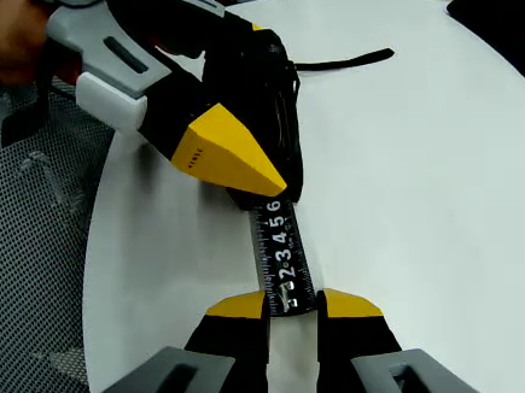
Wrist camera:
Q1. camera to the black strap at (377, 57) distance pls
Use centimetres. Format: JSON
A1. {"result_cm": 25.3}

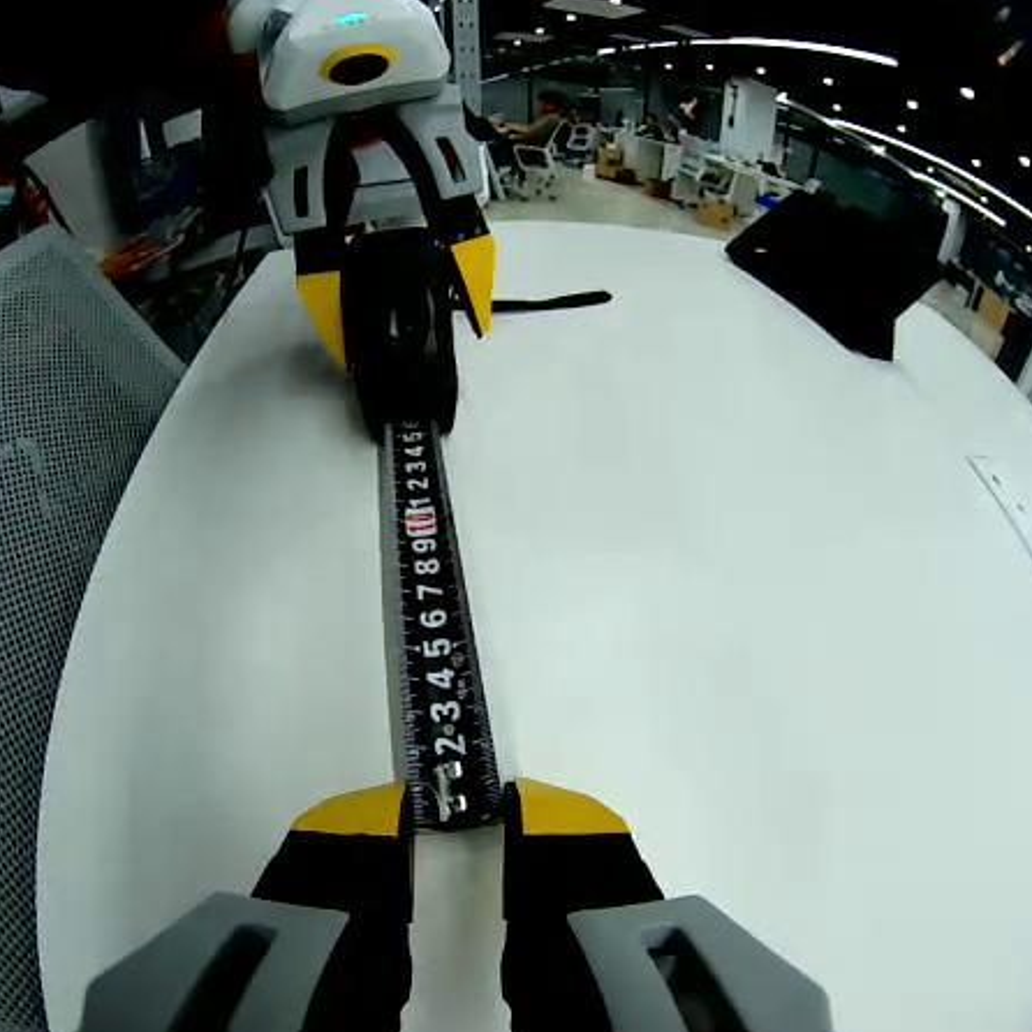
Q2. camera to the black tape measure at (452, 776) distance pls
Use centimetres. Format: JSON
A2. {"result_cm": 11.6}

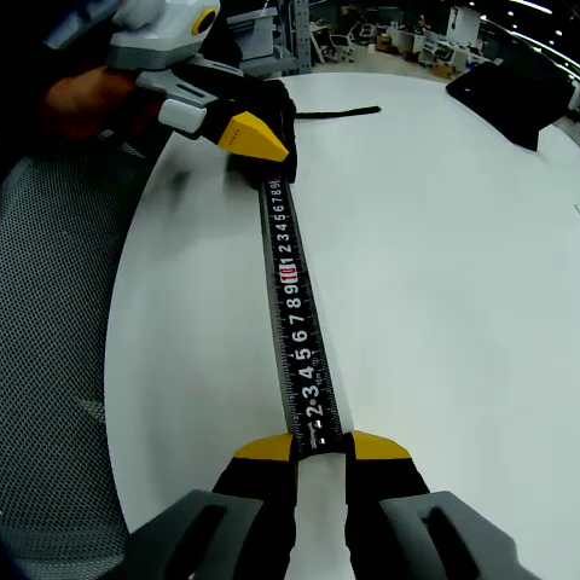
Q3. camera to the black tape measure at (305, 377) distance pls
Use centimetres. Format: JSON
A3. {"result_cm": 11.8}

